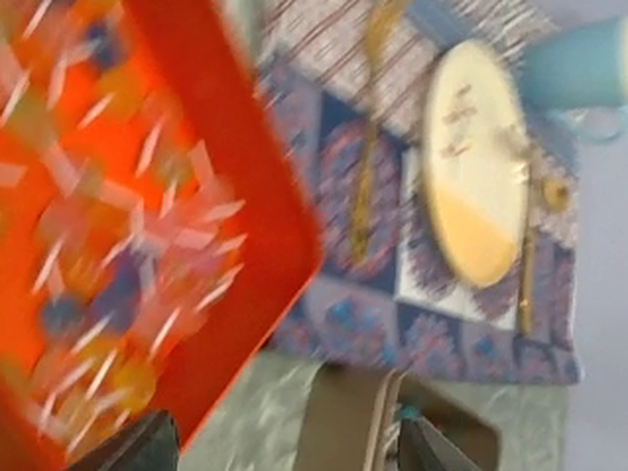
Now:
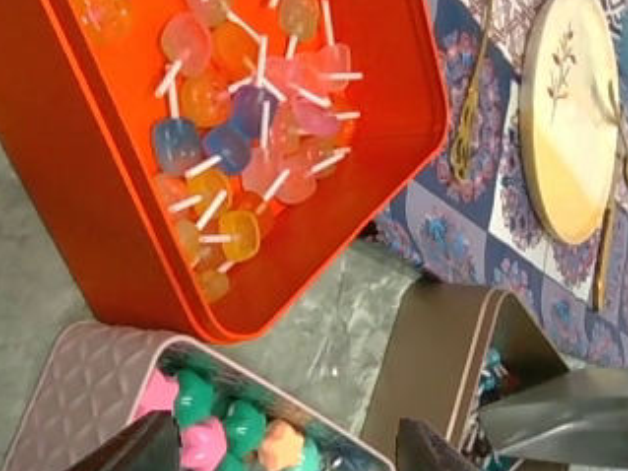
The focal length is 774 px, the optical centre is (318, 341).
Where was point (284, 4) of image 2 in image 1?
[157, 160]
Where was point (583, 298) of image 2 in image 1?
[509, 327]
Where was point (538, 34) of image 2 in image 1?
[431, 98]
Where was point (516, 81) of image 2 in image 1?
[414, 148]
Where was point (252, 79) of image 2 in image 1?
[133, 238]
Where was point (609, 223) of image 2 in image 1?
[529, 251]
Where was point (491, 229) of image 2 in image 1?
[400, 294]
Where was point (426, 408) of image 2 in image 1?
out of view
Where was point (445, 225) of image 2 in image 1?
[351, 304]
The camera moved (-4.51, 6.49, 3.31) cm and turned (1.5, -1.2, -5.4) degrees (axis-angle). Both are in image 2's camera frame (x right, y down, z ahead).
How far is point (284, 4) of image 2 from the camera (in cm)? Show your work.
Same point in image 1: (157, 160)
Lens distortion: small
Corrected for the turn = (157, 160) rotated by (-1.5, 1.2, 5.4) degrees = (191, 168)
Parallax in y = 168 - 4 = 164 px
Pixels from centre = 168 - 341 = -173 px
Depth = (focal length × move down - pixels from centre × move ahead) / parallax = (774 × 6.49 - (-173) × 3.31) / 164 = (5023.26 - (-572.63)) / 164 = 5595.89 / 164 = 34.1 cm
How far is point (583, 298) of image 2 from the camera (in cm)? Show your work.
Same point in image 1: (509, 327)
Lens distortion: small
Corrected for the turn = (509, 327) rotated by (-1.5, 1.2, 5.4) degrees = (526, 366)
Parallax in y = 366 - 298 = 68 px
Pixels from centre = 366 - 341 = 25 px
Depth = (focal length × move down - pixels from centre × move ahead) / parallax = (774 × 6.49 - 25 × 3.31) / 68 = (5023.26 - 82.75) / 68 = 4940.51 / 68 = 72.7 cm
